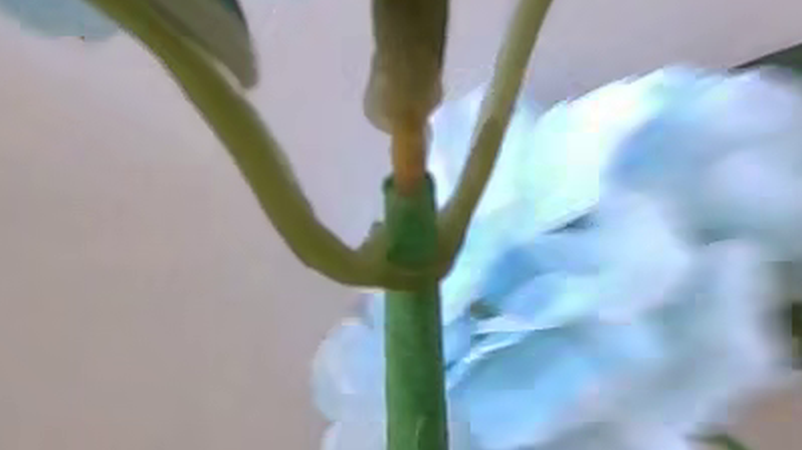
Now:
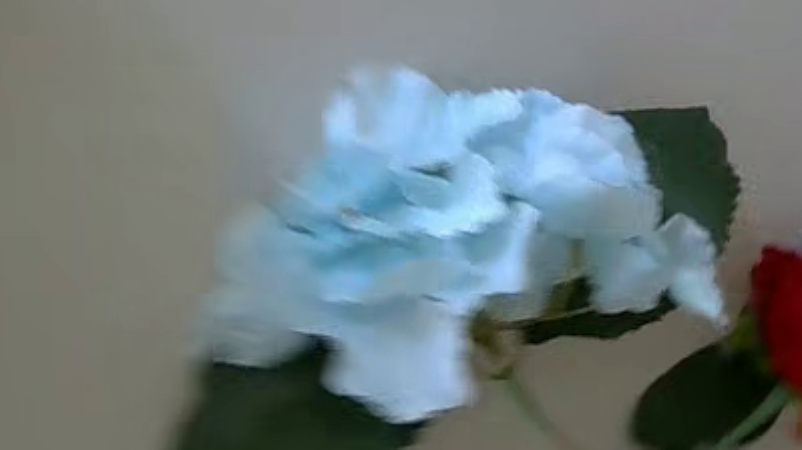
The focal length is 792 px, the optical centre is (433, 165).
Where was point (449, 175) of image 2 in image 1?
[594, 226]
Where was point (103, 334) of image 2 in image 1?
out of view
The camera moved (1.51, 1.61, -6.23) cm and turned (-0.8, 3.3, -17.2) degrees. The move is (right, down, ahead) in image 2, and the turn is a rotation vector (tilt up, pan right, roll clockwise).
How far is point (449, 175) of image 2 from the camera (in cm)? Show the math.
In image 1: (594, 226)
Lens distortion: small
Corrected for the turn = (594, 226) rotated by (0.8, -3.3, 17.2) degrees = (524, 252)
Disparity in y = 252 − 175 = 77 px
Pixels from centre = 252 − 165 = 87 px
Depth = (focal length × move down − pixels from centre × move ahead) ÷ disparity = (792 × 1.61 − 87 × (-6.23)) ÷ 77 = (1275.12 − (-542.01)) ÷ 77 = 1817.13 ÷ 77 = 23.6 cm
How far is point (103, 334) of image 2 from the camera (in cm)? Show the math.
In image 1: out of view, so can't triangulate
Depth ≈ 28.0 cm
